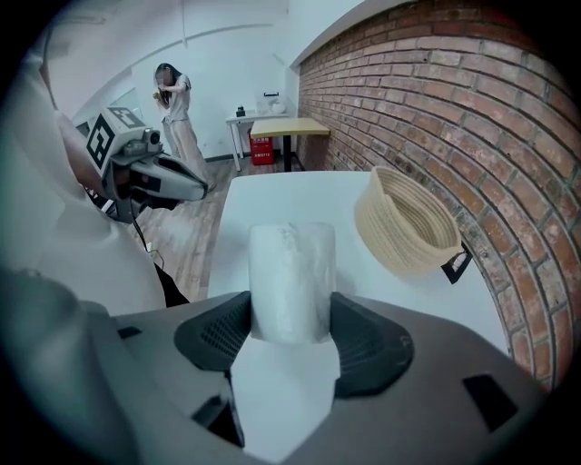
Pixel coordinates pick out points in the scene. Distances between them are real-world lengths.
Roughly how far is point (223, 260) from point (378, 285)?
24.5cm

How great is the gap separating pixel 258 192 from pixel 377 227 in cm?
26.6

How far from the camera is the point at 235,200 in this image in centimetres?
30.3

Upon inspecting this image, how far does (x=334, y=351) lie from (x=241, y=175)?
2146 millimetres

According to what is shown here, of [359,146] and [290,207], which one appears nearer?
[290,207]

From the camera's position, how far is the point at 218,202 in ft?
4.920

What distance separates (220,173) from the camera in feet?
6.483

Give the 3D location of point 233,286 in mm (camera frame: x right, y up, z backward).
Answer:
(-81, -80, -179)

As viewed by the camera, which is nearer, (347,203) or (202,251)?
(347,203)

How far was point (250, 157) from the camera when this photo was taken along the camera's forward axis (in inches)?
91.22

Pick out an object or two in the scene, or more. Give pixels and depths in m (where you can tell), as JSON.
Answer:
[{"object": "desk", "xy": [289, 126], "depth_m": 1.001}, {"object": "packet", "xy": [291, 272], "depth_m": 0.084}, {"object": "person", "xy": [172, 99]}]

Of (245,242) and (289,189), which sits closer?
(245,242)

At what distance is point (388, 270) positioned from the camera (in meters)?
0.193

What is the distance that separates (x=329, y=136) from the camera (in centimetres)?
96.8

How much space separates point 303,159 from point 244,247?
6.443 ft

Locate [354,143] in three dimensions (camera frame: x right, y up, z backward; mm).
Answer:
(372, 513, -690)

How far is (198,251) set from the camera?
108.9 centimetres

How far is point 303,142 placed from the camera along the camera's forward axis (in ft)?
5.644
